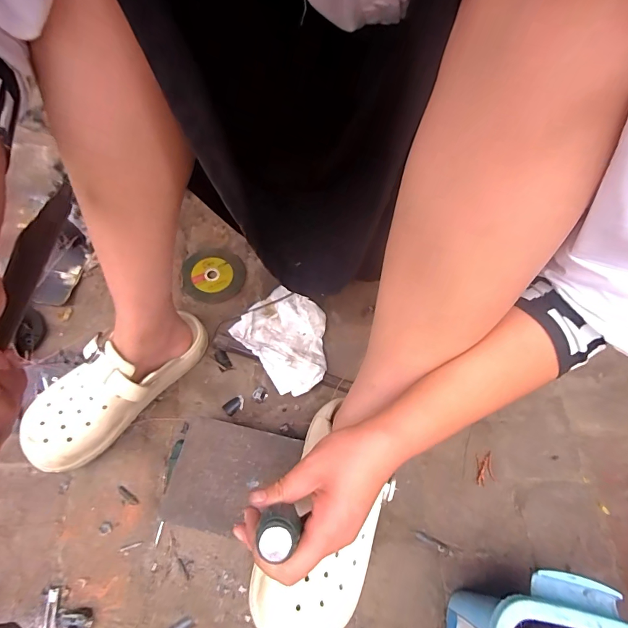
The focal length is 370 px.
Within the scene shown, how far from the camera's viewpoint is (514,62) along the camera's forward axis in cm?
16.8

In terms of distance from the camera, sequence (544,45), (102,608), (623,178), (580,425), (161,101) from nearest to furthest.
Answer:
(544,45) → (623,178) → (161,101) → (102,608) → (580,425)

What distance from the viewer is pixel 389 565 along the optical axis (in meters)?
0.46

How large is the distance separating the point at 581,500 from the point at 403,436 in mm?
399

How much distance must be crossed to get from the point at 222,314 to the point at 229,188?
1.039ft

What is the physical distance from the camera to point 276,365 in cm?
53.9

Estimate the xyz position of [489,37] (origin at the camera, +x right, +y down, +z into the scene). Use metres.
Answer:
(0.081, -0.128, 0.173)

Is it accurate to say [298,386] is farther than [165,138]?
Yes

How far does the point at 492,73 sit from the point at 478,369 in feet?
0.63

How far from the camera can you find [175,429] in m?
0.51

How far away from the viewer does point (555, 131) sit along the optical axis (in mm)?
172

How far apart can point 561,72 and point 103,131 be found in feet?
0.95

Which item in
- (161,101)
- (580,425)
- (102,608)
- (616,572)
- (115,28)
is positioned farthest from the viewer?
(580,425)

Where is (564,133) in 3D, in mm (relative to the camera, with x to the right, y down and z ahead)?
(115, -83, 172)

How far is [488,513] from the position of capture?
1.631 feet

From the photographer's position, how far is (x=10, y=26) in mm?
227

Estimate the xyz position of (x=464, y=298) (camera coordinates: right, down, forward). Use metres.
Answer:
(0.099, -0.010, 0.245)

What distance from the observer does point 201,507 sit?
42.1 cm

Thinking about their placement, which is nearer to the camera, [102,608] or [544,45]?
[544,45]

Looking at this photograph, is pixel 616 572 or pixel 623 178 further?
pixel 616 572

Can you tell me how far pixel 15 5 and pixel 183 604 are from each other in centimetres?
55.2

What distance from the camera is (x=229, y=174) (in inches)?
12.45

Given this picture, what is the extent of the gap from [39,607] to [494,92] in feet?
2.05
